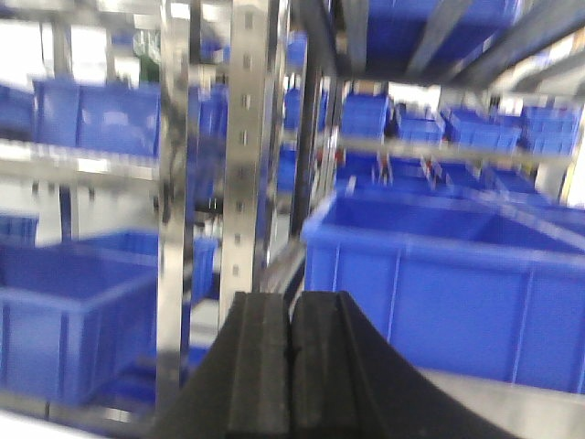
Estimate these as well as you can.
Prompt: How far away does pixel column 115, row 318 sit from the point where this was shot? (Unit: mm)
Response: 757mm

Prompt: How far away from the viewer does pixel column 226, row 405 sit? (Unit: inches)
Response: 2.8in

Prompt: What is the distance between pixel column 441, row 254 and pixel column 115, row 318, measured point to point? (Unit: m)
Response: 0.547m

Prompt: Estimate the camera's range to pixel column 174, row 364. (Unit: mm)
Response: 673mm

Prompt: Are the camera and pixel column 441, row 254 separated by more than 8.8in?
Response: yes

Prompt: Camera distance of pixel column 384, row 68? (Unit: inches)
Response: 47.8in

